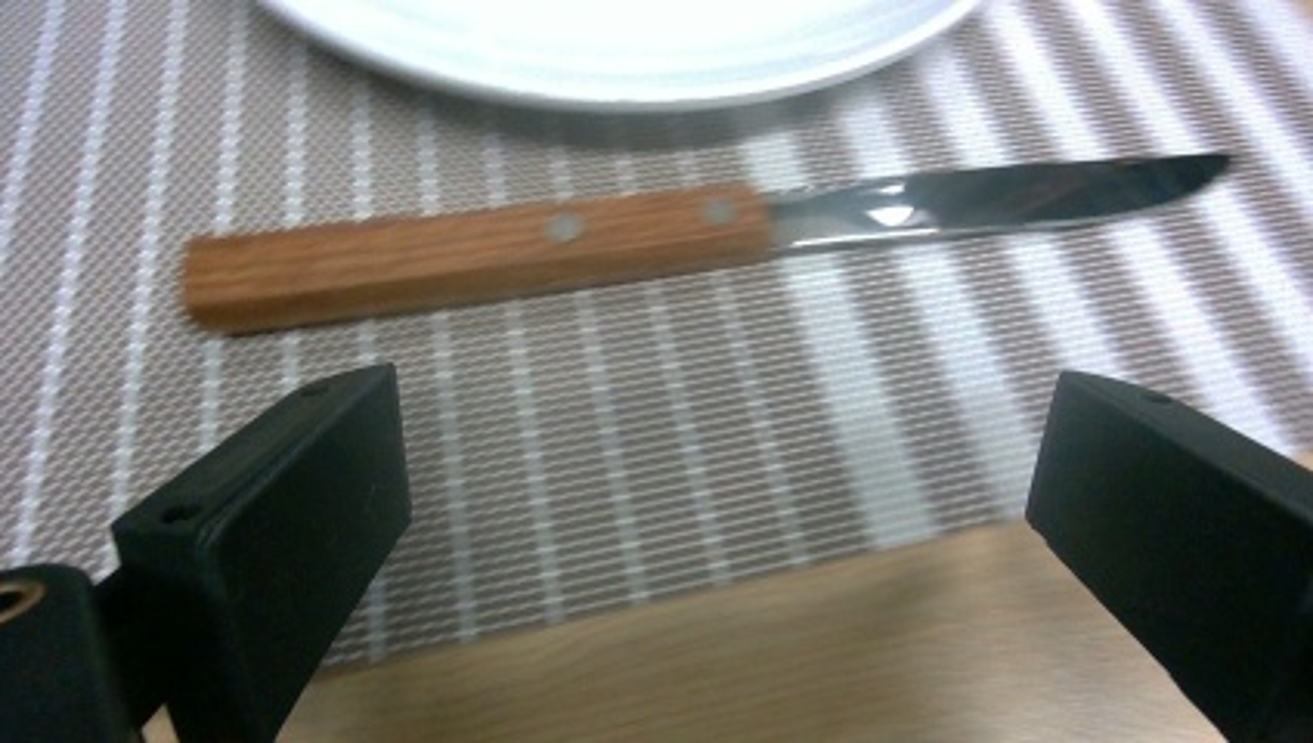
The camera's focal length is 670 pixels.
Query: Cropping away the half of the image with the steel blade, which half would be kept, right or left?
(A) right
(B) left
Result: B
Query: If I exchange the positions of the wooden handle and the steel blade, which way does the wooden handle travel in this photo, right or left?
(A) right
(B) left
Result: A
